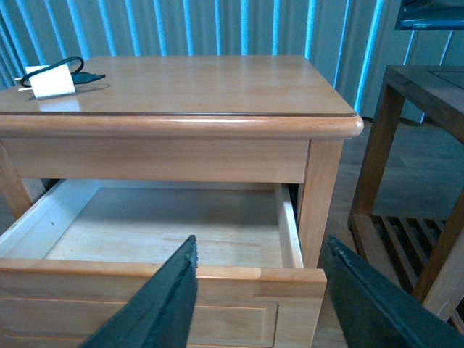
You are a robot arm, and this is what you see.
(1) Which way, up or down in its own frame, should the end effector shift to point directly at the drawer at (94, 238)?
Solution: It's down.
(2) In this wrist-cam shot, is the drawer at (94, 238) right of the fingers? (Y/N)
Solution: N
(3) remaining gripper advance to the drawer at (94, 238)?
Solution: It's 0.259 metres.
